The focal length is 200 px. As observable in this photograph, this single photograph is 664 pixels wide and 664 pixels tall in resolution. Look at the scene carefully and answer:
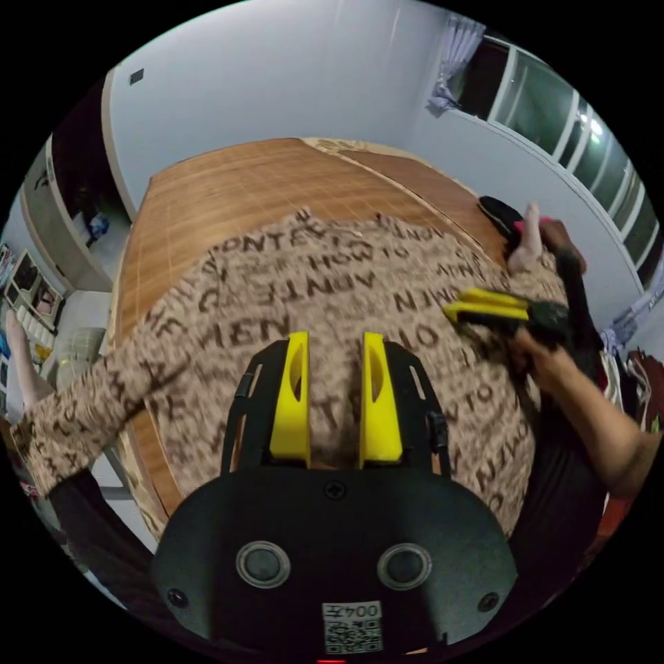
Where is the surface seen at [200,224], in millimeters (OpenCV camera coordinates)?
(-325, -270, 354)

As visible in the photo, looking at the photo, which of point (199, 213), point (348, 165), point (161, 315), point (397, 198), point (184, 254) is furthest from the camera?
point (348, 165)

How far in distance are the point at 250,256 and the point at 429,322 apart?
33.9 cm

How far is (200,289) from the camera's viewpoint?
25.3 centimetres

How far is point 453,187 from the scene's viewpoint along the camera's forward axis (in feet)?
2.661

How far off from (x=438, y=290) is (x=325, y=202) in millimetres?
369

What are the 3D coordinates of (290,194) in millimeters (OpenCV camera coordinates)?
(-127, -397, 452)

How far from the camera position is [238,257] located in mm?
311

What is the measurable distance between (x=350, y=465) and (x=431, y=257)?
0.441m

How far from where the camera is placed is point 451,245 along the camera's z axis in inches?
16.62

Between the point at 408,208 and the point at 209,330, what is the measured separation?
63.1cm

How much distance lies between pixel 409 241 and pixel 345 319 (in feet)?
0.948

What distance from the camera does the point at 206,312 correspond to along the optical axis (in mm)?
241

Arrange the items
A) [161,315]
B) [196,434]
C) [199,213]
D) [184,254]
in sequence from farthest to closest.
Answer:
[199,213] → [184,254] → [161,315] → [196,434]

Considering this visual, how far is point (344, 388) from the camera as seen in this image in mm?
245

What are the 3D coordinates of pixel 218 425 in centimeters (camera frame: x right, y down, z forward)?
(-13.8, 10.4, 19.3)

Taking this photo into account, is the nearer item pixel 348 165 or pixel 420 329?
pixel 420 329

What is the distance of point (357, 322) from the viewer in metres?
0.286

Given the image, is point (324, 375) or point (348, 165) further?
point (348, 165)

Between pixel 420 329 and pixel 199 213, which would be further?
pixel 199 213

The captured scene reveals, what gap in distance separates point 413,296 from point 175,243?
51.9 cm

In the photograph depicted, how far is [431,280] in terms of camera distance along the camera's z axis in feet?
1.187

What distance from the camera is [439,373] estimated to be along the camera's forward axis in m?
0.274
